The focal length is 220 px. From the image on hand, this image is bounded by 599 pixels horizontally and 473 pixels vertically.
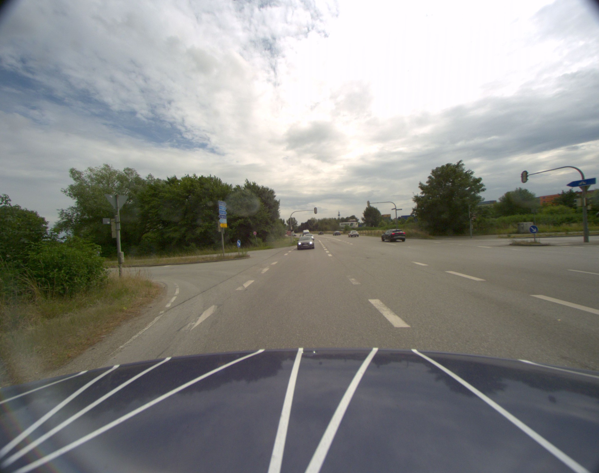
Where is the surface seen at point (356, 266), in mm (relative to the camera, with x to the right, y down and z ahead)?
(2659, 1414, 10249)

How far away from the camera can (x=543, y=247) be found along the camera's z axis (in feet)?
44.9

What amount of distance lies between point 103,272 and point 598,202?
208 feet

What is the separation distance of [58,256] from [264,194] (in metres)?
31.3

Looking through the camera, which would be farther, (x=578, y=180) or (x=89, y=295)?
(x=578, y=180)

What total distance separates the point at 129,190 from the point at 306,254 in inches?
1179

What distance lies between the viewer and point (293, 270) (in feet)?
34.6

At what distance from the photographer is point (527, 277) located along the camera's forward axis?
670 cm

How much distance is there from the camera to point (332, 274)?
8.55m

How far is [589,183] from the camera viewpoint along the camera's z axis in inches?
591

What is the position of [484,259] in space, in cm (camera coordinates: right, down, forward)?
(881, 110, 1043)

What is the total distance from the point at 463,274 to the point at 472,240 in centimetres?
1807

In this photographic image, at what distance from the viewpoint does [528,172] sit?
19306 mm

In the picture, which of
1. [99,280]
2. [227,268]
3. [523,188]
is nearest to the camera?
[99,280]

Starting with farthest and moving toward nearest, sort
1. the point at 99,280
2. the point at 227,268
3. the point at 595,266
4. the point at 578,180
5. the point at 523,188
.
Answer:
the point at 523,188 → the point at 578,180 → the point at 227,268 → the point at 595,266 → the point at 99,280

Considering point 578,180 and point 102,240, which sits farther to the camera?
point 102,240

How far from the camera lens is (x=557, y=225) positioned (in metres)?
31.4

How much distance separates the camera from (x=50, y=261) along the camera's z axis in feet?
18.7

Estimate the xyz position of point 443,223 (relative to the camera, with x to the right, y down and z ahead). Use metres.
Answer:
(21.09, -1.88, 32.10)

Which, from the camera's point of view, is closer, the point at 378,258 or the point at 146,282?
the point at 146,282

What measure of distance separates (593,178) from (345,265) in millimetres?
19020

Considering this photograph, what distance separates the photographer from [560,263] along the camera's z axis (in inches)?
342

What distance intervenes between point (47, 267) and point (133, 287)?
6.51 feet
